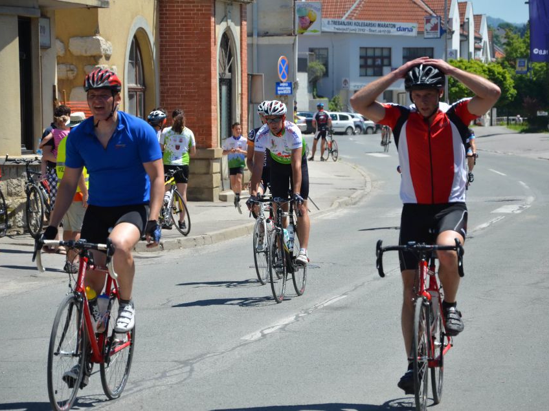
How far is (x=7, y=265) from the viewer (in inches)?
446

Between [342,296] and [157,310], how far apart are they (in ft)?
6.25

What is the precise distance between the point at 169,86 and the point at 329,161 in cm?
1509

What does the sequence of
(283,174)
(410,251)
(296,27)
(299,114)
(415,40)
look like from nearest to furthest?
(410,251) < (283,174) < (296,27) < (299,114) < (415,40)

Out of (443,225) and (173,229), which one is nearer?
(443,225)

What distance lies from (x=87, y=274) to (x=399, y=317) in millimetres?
3429

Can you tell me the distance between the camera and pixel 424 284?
16.8ft

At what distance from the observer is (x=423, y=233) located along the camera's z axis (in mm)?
5485

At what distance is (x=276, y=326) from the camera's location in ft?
25.7

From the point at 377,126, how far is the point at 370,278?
172ft

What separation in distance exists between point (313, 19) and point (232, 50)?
950 inches

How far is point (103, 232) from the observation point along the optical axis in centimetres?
570

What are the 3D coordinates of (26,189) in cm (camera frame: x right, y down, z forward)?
(-375, -24, 1376)

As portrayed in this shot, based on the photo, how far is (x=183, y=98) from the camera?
63.7 feet

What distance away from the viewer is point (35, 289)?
32.6 ft

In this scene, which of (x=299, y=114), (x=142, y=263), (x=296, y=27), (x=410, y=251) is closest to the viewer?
(x=410, y=251)

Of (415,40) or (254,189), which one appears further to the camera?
(415,40)

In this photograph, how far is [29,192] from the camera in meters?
13.8

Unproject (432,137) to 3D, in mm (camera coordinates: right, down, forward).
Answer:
(942, -406, 5399)

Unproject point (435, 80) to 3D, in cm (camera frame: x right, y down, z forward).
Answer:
(93, -72, 522)

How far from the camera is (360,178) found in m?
27.1

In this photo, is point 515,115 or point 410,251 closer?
point 410,251

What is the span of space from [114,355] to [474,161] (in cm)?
986
